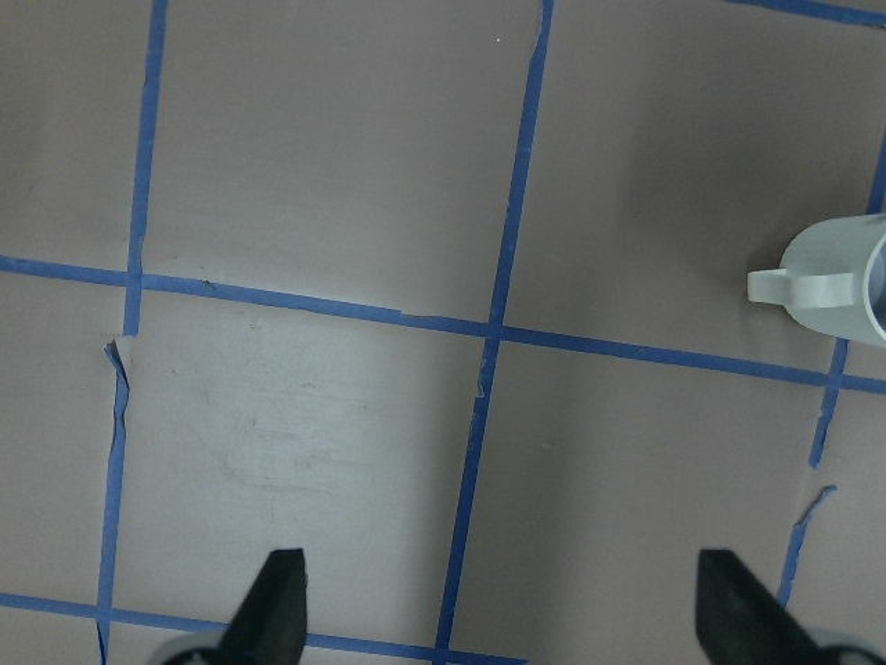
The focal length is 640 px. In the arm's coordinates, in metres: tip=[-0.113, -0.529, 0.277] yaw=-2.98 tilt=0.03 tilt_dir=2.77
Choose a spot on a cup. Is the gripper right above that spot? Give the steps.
Cup: pixel (828, 283)
Spot straight below the gripper: (453, 369)
Error right in the image ~ 0.204 m
Error up in the image ~ 0.059 m
Image right, in the arm's axes = (cos(yaw), sin(yaw)) = (cos(-2.98), sin(-2.98)) = (-0.987, -0.161)
Image up, in the arm's axes = (-sin(yaw), cos(yaw)) = (0.161, -0.987)
Move = error right * image right + error up * image up = 0.204 * (-0.987, -0.161) + 0.059 * (0.161, -0.987) = (-0.192, -0.091) m
Target = tip + move = (-0.113, -0.529) + (-0.192, -0.091) = (-0.305, -0.620) m
Length of the move = sqrt((-0.192)**2 + (-0.091)**2) = 0.212 m
Lined up (within 0.02 m)? 0.212 >= 0.02, so no
